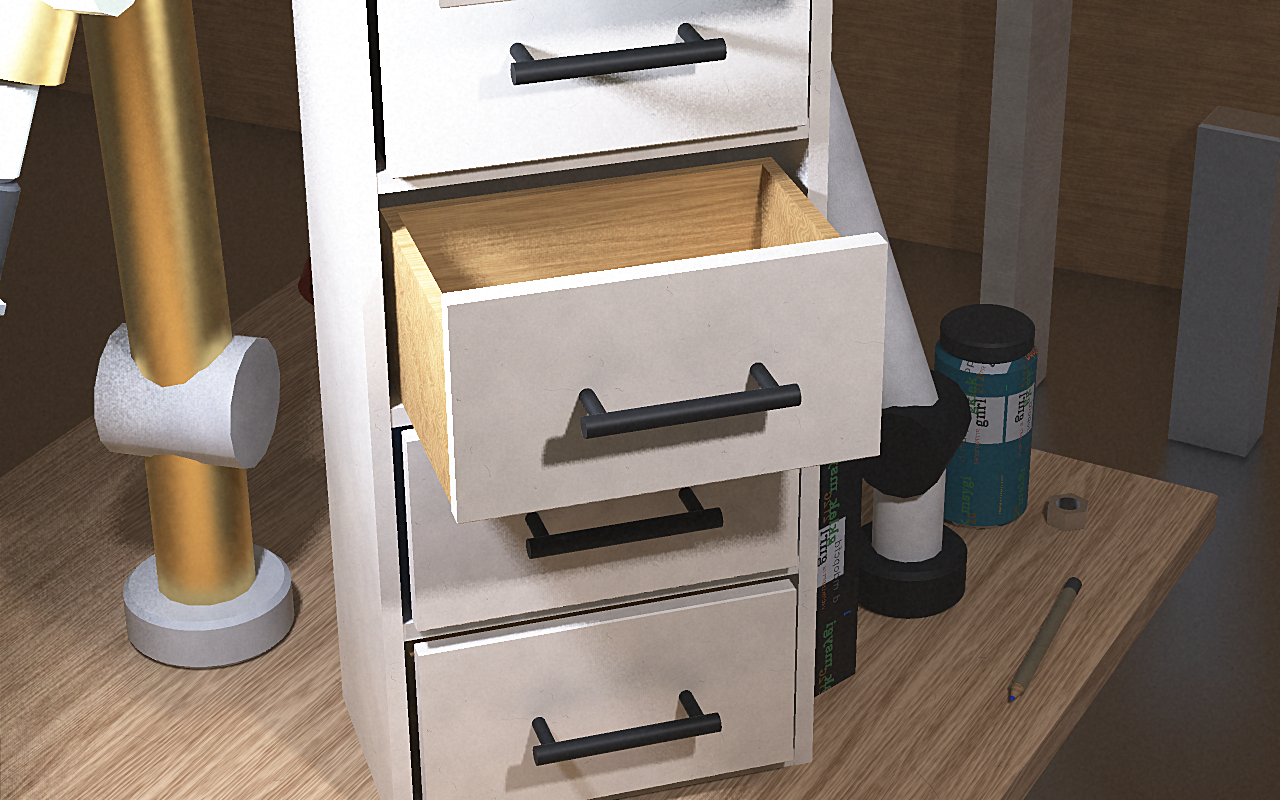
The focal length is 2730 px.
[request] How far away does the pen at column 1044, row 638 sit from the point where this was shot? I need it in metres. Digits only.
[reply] 1.72
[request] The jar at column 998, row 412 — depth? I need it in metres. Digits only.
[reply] 1.80
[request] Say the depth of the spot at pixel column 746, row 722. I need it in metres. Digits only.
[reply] 1.58
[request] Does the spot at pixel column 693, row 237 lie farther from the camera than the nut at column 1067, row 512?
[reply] No
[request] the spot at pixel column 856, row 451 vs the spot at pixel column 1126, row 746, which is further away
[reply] spot at pixel column 1126, row 746
